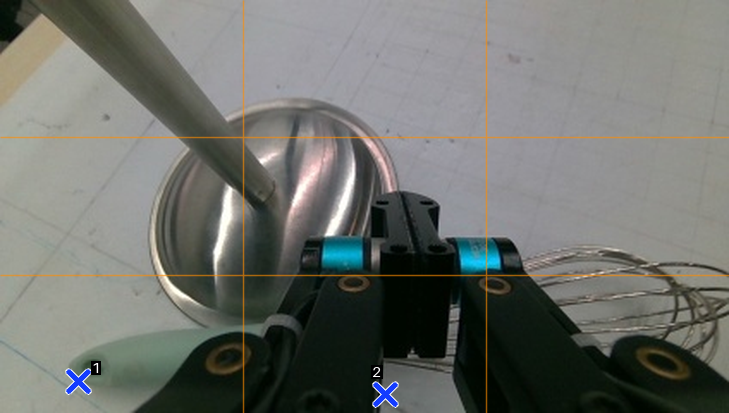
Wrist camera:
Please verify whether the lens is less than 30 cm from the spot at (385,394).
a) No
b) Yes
b)
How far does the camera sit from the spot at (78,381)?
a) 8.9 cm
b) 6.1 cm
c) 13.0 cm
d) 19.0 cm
d)
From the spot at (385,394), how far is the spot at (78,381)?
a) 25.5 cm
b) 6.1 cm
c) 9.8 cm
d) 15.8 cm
d)
